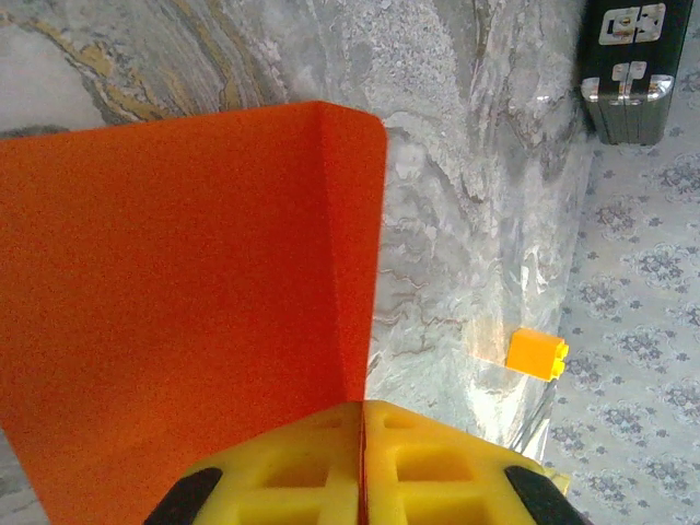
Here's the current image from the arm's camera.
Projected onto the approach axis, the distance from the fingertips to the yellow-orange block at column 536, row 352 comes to 23.0 centimeters.
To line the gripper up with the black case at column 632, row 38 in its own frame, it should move 21.2 centimeters right and 8.7 centimeters up.
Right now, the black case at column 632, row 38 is 38.4 centimeters from the gripper tips.
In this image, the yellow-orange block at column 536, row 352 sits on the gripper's right.
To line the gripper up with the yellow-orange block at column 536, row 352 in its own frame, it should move 15.1 centimeters right and 15.5 centimeters down.
